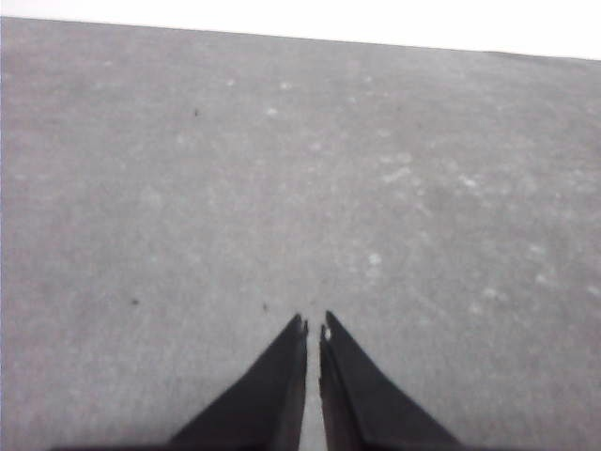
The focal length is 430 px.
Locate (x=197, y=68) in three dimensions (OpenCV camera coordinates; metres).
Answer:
(-0.144, -0.196, 0.536)

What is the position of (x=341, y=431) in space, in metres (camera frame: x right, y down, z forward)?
(0.006, 0.040, 0.083)

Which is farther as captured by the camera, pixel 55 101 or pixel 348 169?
pixel 55 101

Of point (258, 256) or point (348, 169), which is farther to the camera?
point (348, 169)

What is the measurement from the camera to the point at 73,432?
0.187m

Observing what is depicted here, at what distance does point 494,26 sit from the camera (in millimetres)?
683

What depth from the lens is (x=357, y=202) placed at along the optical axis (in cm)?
34.6

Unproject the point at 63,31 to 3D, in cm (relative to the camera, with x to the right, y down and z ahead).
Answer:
(-34.5, -26.8, 59.2)

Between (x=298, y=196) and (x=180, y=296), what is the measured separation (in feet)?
0.427

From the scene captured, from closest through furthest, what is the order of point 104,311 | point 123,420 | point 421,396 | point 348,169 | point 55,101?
point 123,420, point 421,396, point 104,311, point 348,169, point 55,101

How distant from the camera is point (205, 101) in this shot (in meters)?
0.465

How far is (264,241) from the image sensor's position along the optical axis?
297mm

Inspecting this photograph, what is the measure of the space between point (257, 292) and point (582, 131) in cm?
44.5

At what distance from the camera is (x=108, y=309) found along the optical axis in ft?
0.789

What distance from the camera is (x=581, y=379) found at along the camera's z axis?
23.5 centimetres

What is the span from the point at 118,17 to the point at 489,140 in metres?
0.551

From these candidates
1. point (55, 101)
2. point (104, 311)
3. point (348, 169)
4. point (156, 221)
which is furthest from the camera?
point (55, 101)

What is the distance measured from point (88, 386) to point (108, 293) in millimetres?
59

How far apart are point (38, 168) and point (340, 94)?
32.8 centimetres

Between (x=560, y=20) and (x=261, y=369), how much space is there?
0.802 m

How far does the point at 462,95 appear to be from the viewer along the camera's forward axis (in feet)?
1.802

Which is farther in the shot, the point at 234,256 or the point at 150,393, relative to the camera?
the point at 234,256

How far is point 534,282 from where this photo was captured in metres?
0.292
